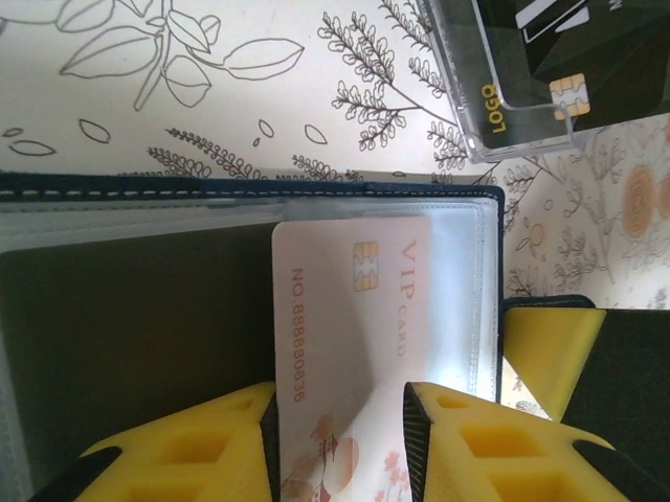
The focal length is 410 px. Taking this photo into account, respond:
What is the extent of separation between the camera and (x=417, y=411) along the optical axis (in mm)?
79

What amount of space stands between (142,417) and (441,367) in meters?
0.085

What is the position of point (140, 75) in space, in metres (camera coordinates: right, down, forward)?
(-0.038, -0.034, 0.078)

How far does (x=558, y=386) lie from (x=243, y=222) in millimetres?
100

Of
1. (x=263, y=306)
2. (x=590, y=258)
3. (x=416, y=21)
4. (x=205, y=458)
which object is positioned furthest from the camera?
(x=590, y=258)

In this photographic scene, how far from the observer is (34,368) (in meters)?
0.070

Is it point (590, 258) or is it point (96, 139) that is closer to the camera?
point (96, 139)

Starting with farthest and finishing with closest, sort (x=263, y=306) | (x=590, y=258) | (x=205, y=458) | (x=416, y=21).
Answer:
(x=590, y=258)
(x=416, y=21)
(x=263, y=306)
(x=205, y=458)

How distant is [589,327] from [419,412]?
0.068m

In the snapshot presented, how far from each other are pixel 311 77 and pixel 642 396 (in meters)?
0.118

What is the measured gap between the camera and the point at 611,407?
0.109m

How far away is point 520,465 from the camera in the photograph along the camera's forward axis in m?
0.057

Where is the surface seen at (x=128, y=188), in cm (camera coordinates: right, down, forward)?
(-4.1, -1.2, 7.9)

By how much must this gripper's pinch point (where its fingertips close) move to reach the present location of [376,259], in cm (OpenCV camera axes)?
(0.7, -3.2, 0.4)

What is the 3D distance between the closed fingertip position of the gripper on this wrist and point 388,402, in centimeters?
1.8

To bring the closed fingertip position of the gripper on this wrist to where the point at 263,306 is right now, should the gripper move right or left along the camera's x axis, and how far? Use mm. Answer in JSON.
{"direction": "left", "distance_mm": 19}

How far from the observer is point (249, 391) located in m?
0.083

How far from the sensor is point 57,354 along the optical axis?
0.072 metres

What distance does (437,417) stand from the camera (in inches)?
2.80

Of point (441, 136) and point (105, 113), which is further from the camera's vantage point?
point (441, 136)

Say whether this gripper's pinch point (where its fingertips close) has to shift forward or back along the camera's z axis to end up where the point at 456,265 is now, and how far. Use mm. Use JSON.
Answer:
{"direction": "forward", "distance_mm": 32}

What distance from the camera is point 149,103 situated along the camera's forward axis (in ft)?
0.262

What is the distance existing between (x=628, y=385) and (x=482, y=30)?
4.10 inches

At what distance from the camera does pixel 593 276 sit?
19.5 centimetres

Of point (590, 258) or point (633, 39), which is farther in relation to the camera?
point (590, 258)

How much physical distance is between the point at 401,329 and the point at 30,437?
80 millimetres

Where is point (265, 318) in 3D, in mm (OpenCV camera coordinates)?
(-17, 15, 95)
